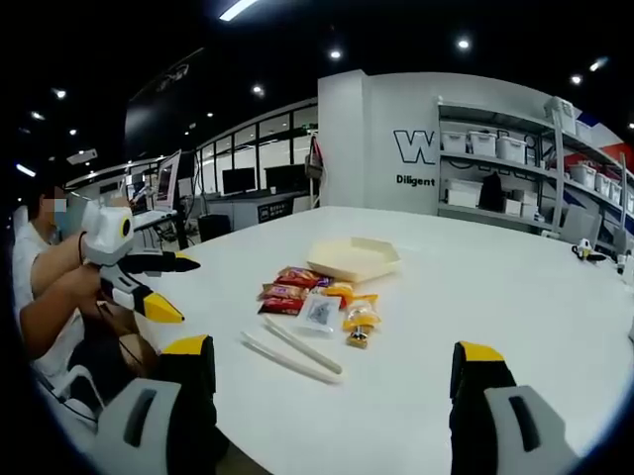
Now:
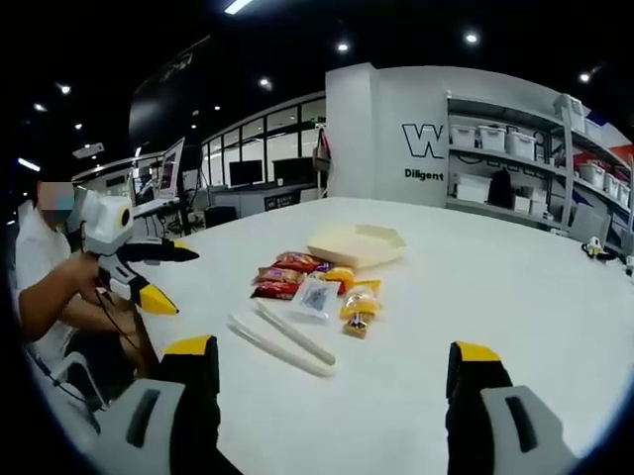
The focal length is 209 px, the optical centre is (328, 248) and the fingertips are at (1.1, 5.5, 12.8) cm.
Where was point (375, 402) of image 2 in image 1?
[379, 404]
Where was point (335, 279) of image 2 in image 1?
[336, 294]
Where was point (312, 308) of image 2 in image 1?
[317, 322]
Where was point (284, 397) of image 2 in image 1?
[299, 404]
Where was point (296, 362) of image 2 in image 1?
[306, 372]
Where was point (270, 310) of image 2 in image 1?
[279, 325]
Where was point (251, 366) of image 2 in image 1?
[266, 378]
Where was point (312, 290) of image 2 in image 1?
[315, 306]
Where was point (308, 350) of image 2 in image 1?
[316, 361]
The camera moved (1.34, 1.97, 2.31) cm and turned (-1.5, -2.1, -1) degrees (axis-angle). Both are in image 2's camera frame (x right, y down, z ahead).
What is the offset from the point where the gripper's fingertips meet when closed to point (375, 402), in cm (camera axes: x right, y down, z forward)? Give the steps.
In image 1: (379, 404)
Lens distortion: too large to triangulate
Depth by eye ≈ 13.9 cm
Right of the camera ≈ 4.0 cm
Down from the camera ≈ 13.1 cm
From the fingertips = (right, down, depth) − fingertips = (4.0, 13.1, 13.9) − (1.1, 5.5, 12.8) = (2.9, 7.6, 1.1) cm
Would closing now pinch that exact spot? no
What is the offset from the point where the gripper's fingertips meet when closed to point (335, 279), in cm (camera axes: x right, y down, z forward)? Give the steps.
In image 1: (336, 294)
Lens distortion: small
With the camera's turn undone = (336, 294) rotated by (1.5, 2.1, 1) degrees = (343, 289)
Disparity in y = 289 − 279 = 10 px
Pixels from centre = 289 − 248 = 41 px
Depth = (focal length × move down − pixels from centre × move ahead) ÷ disparity = (209 × 1.97 − 41 × 2.31) ÷ 10 = (411.73 − 94.71) ÷ 10 = 317.02 ÷ 10 = 31.7 cm
Right of the camera = (x − centre x) × depth ÷ focal length = (335 − 328) × 31.7 ÷ 209 = 1.1 cm
Down from the camera = (y − centre y) × depth ÷ focal length = (279 − 248) × 31.7 ÷ 209 = 4.7 cm
From the fingertips = (right, down, depth) − fingertips = (1.1, 4.7, 31.7) − (1.1, 5.5, 12.8) = (0.0, -0.8, 18.9) cm
Would closing now pinch that exact spot? no
